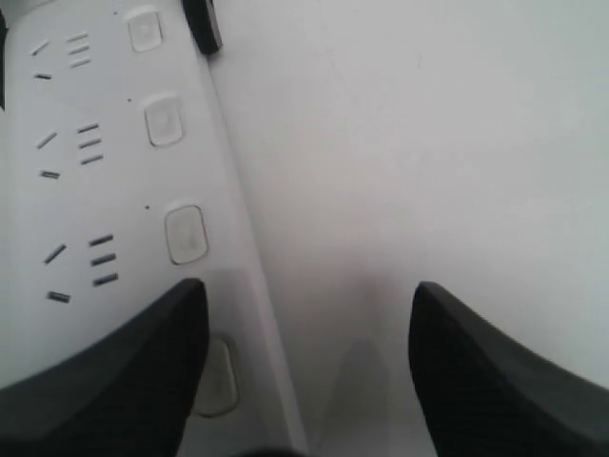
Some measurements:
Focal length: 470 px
How far must the arm move sideways so the gripper is aligned with the switch at pixel 185,228?
0.037 m left
Give the up/down error between the gripper's forward axis and the switch at pixel 185,228, measured in the wrist camera view.
0.019 m up
Tell me the along-axis distance from the gripper's tips to the switch at pixel 185,228.
around 0.030 m
